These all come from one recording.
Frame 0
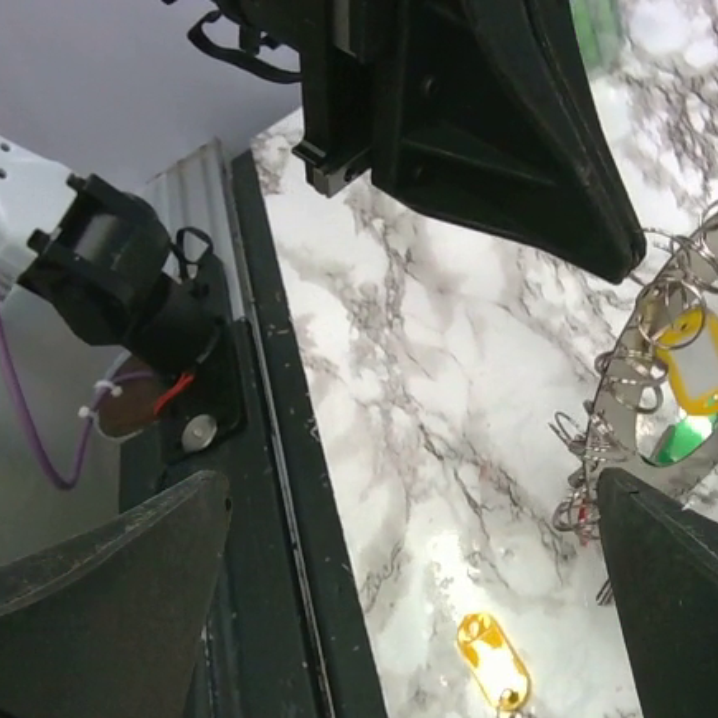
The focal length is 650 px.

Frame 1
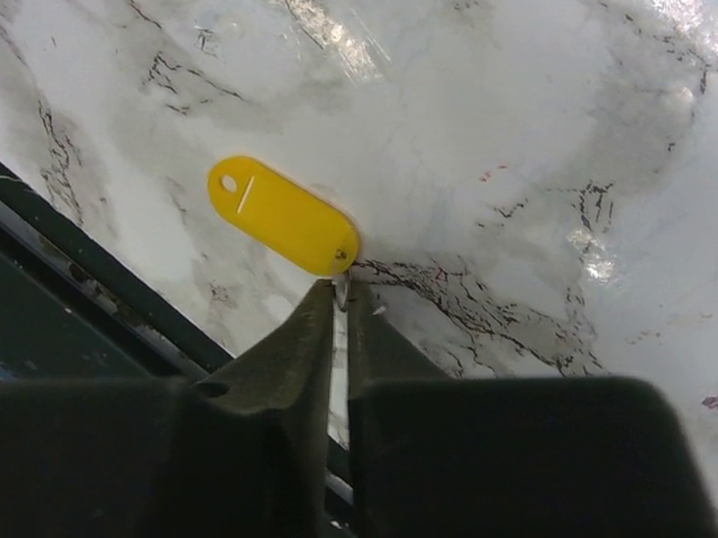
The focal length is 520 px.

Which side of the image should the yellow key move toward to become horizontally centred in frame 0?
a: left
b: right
a
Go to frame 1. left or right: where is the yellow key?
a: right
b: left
b
